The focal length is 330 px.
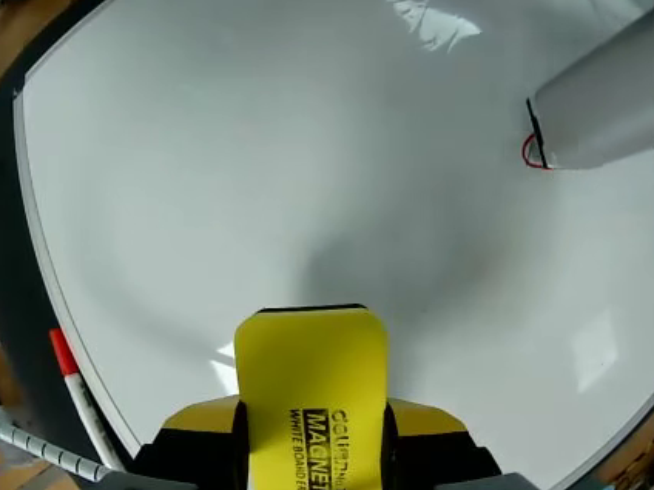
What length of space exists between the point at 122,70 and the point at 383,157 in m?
0.206

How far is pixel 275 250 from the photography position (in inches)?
6.98

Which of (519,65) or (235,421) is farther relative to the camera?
(519,65)

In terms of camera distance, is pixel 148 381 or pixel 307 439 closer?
pixel 307 439

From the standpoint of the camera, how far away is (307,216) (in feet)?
0.582

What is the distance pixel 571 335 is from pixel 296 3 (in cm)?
29.5

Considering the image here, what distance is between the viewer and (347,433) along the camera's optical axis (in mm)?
92

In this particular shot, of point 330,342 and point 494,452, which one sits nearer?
point 330,342

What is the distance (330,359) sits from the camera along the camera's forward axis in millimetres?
94

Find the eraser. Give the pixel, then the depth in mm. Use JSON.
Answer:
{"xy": [310, 401], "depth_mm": 93}

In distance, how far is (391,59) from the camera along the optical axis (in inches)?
7.04

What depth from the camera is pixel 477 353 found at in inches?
6.73

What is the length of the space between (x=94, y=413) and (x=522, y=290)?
12.47 inches

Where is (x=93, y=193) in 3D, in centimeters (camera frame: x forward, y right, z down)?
(18.4, -16.3, -3.9)

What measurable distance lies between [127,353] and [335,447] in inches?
6.39

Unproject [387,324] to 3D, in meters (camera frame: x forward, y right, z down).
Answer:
(0.174, 0.034, 0.044)

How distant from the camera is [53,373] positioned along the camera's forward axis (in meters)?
0.184

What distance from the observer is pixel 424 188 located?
176mm
